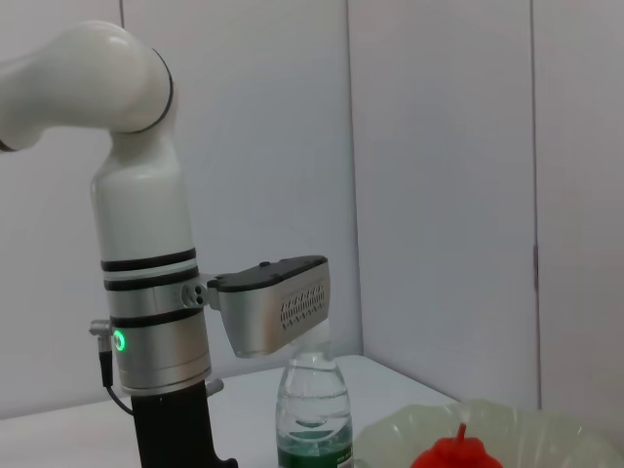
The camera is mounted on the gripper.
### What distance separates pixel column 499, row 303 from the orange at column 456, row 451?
Measured in 3D, the distance from pixel column 499, row 303 to the orange at column 456, row 451 is 10.3 inches.

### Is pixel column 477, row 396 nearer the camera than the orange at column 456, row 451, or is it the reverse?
Weighing pixel column 477, row 396 against the orange at column 456, row 451 for camera distance, the nearer is the orange at column 456, row 451.

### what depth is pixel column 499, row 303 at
The range from the camera to pixel column 499, row 303 is 26.9 inches.

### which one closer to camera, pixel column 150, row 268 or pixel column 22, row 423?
Measured from the camera, the closer of pixel column 150, row 268 and pixel column 22, row 423 is pixel column 150, row 268.

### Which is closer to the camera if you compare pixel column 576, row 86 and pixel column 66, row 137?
Measured from the camera, the closer of pixel column 576, row 86 and pixel column 66, row 137 is pixel column 576, row 86.

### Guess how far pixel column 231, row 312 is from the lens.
The distance between the camera and pixel column 231, row 312 comes out to 14.0 inches.

